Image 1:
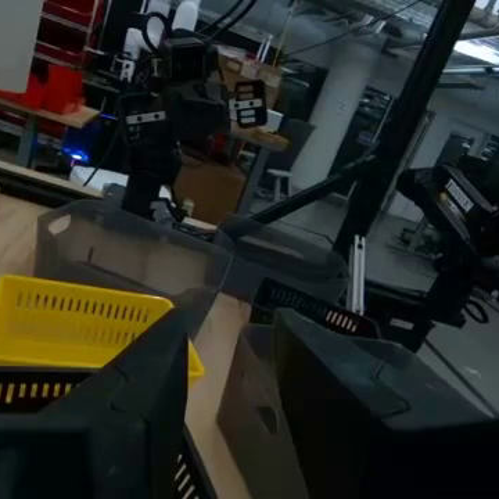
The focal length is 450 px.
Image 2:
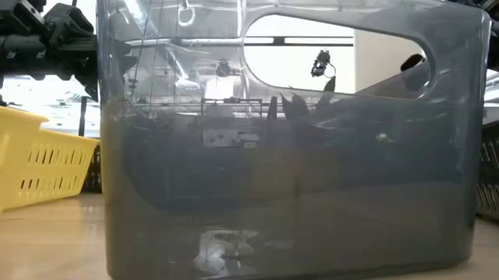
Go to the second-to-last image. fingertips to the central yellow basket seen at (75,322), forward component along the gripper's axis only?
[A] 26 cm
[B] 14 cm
A
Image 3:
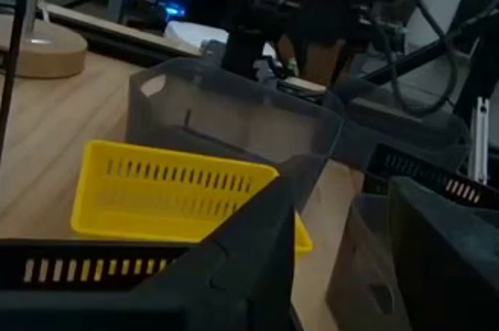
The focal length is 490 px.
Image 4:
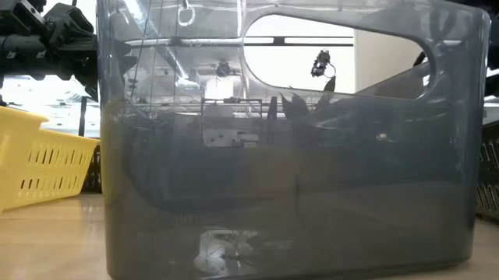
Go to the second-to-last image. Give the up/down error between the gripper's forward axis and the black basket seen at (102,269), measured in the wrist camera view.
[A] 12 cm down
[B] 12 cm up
A
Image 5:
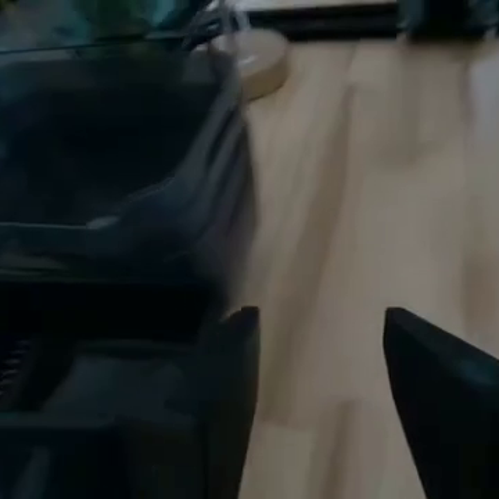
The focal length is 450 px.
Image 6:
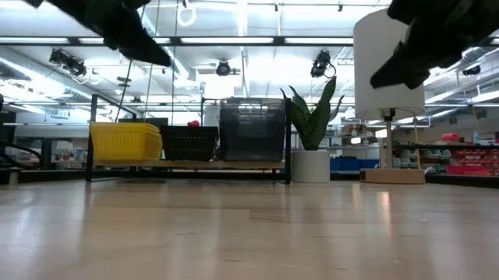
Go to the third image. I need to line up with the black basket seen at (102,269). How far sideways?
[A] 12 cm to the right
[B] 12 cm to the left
B
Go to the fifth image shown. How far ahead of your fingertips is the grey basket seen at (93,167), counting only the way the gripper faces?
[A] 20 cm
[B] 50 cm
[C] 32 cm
C
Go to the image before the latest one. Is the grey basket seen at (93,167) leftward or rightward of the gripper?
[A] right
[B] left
B
